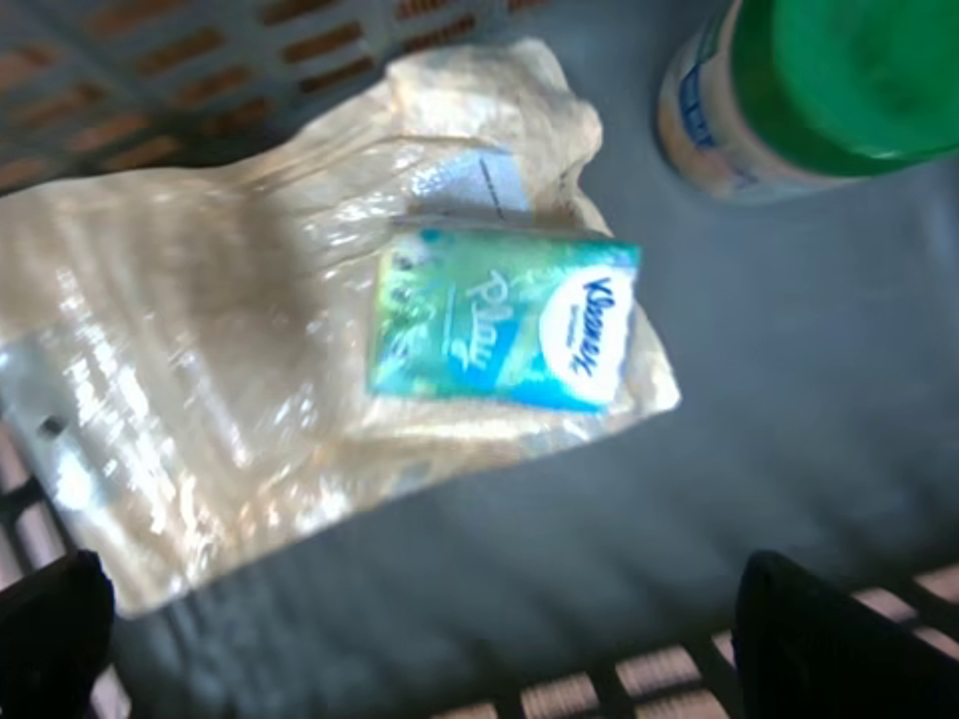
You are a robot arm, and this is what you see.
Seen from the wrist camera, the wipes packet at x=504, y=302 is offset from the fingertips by 32mm right.
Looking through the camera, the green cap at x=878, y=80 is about 151mm away.
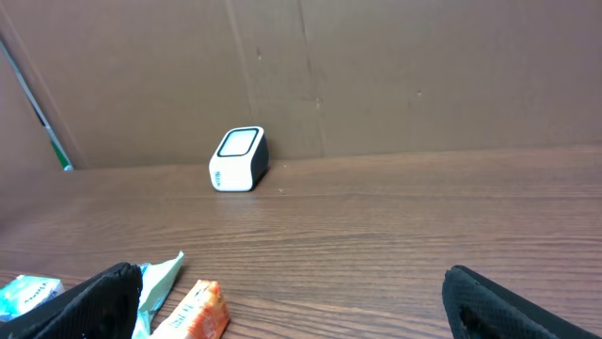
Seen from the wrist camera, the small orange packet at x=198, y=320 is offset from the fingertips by 89mm left.
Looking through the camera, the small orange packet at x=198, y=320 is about 266mm away.
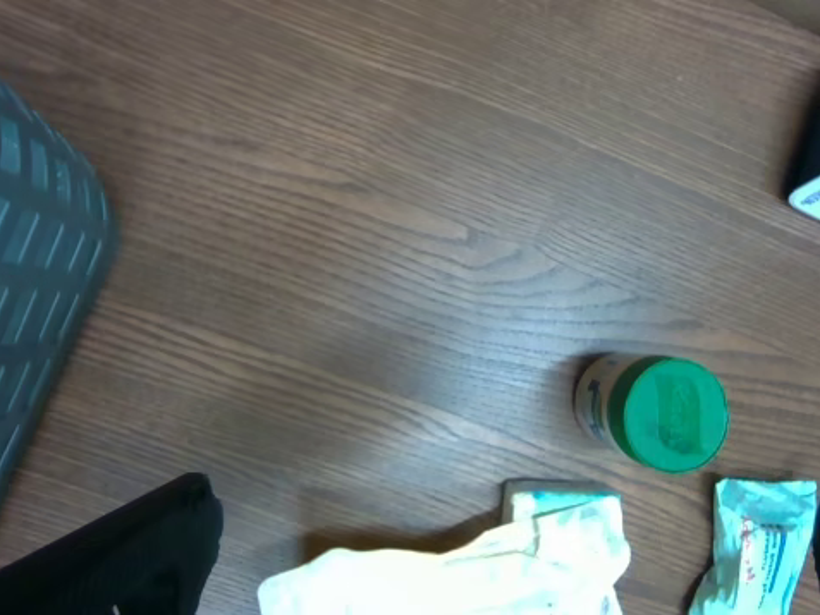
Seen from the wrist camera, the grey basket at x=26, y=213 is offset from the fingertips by 187mm left.
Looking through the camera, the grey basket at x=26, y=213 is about 222mm away.
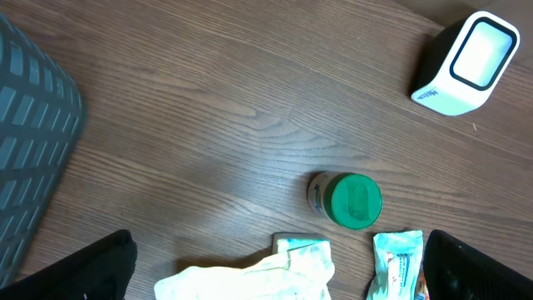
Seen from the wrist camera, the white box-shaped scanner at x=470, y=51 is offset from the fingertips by 277mm right.
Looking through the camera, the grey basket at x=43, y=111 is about 228mm away.
